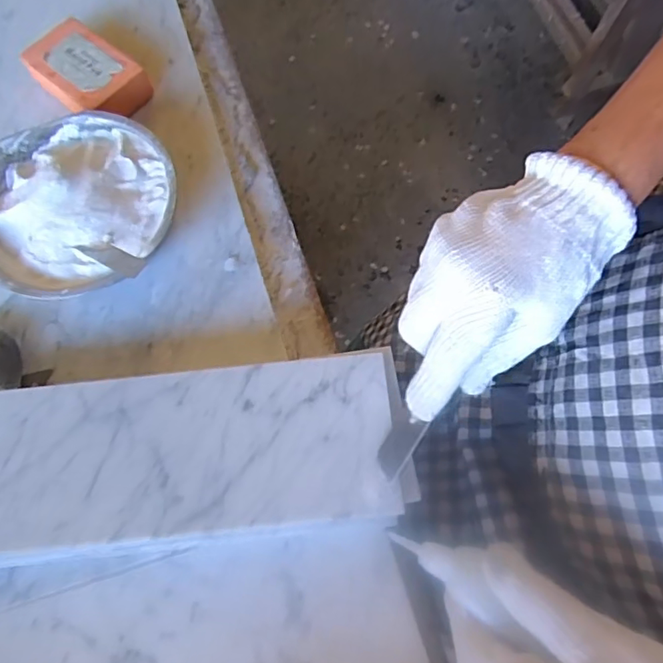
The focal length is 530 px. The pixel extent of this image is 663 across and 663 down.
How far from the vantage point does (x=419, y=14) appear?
5.308 feet

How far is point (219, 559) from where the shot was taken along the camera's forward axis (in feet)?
1.109

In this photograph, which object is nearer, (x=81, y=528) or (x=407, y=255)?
(x=81, y=528)

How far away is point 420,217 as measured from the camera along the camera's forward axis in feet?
4.569

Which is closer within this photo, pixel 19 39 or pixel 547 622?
pixel 547 622

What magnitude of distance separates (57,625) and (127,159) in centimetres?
31.1

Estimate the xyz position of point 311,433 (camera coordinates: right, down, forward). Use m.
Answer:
(-0.013, 0.064, 0.335)

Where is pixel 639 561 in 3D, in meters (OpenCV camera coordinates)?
(0.167, 0.125, 0.292)

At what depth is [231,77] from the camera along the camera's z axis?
492 millimetres

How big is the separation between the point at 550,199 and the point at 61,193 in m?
0.310

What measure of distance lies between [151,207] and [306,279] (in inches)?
4.99

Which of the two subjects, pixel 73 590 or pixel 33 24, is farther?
pixel 33 24

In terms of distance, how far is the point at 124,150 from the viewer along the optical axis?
1.268 ft

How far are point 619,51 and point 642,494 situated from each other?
126.2cm

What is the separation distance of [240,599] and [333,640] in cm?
6.2

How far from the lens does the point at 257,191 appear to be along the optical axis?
1.472ft

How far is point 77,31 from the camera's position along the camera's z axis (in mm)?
447

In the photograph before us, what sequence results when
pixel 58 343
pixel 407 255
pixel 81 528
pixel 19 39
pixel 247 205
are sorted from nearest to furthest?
pixel 81 528 < pixel 58 343 < pixel 247 205 < pixel 19 39 < pixel 407 255

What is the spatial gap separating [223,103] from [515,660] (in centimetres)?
46.3

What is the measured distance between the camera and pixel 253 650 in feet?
1.064

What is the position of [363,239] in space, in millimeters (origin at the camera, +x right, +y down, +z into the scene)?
(77, -225, 1309)

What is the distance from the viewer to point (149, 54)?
0.473 m

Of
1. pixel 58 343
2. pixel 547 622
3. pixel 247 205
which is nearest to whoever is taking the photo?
pixel 547 622
